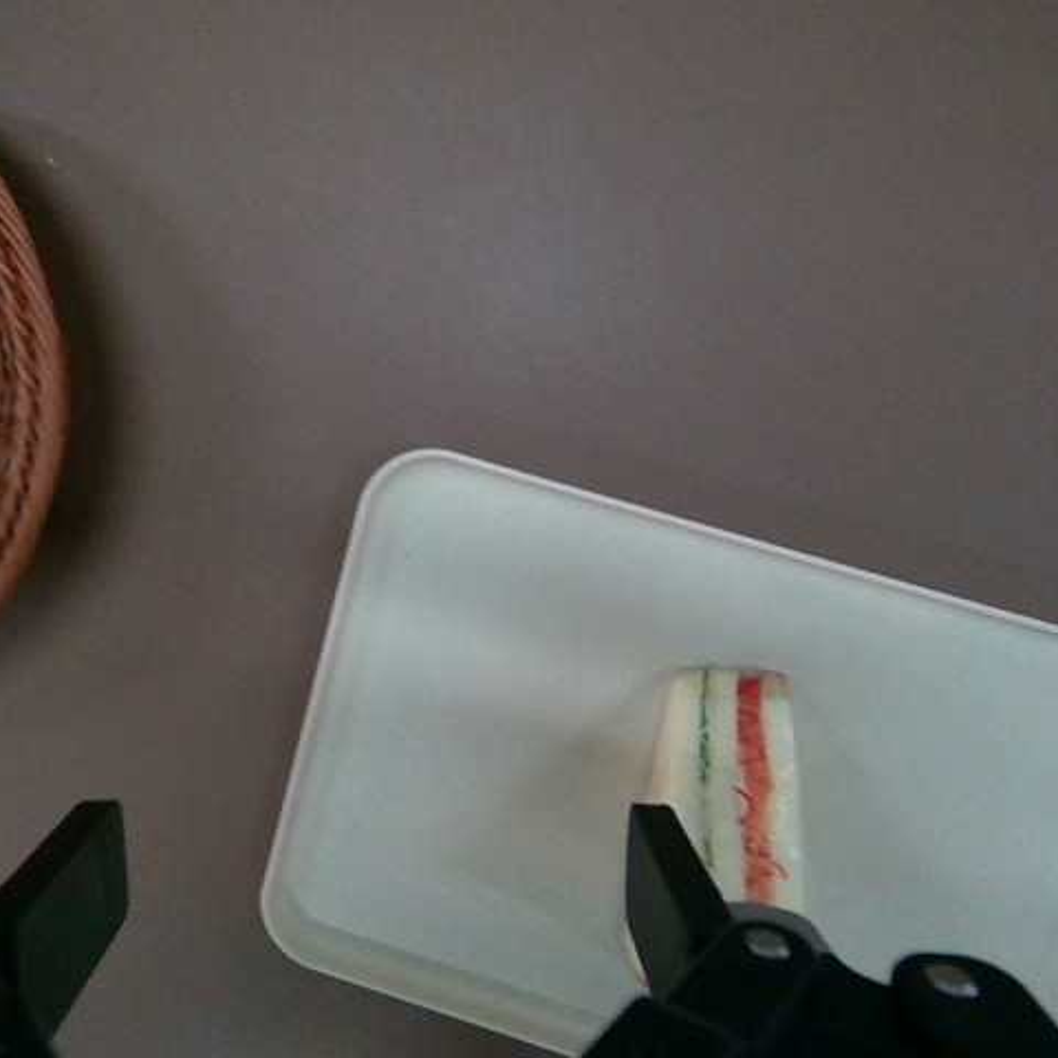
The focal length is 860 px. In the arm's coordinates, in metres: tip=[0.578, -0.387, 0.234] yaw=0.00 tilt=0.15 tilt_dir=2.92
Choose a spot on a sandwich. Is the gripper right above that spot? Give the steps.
Sandwich: pixel (743, 768)
Spot straight below the gripper: (490, 588)
Error right in the image ≈ 0.107 m
Error up in the image ≈ -0.067 m
Image right, in the arm's axes = (cos(yaw), sin(yaw)) = (cos(0.00), sin(0.00)) = (1.000, 0.000)
Image up, in the arm's axes = (-sin(yaw), cos(yaw)) = (0.000, 1.000)
Move = error right * image right + error up * image up = 0.107 * (1.000, 0.000) + (-0.067) * (0.000, 1.000) = (0.107, -0.067) m
New position = tip + move = (0.578, -0.387) + (0.107, -0.067) = (0.685, -0.454) m
Length of the move = sqrt(0.107^2 + (-0.067)^2) = 0.126 m
Lined up (within 0.02 m)? 0.126 >= 0.02, so no
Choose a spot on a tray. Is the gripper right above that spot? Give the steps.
Tray: pixel (486, 706)
Spot straight below the gripper: (490, 588)
Error right in the image ≈ -0.002 m
Error up in the image ≈ -0.057 m
Image right, in the arm's axes = (cos(yaw), sin(yaw)) = (cos(0.00), sin(0.00)) = (1.000, 0.000)
Image up, in the arm's axes = (-sin(yaw), cos(yaw)) = (0.000, 1.000)
Move = error right * image right + error up * image up = -0.002 * (1.000, 0.000) + (-0.057) * (0.000, 1.000) = (-0.002, -0.057) m
New position = tip + move = (0.578, -0.387) + (-0.002, -0.057) = (0.576, -0.444) m
Length of the move = sqrt((-0.002)^2 + (-0.057)^2) = 0.057 m
Lined up (within 0.02 m)? 0.057 >= 0.02, so no
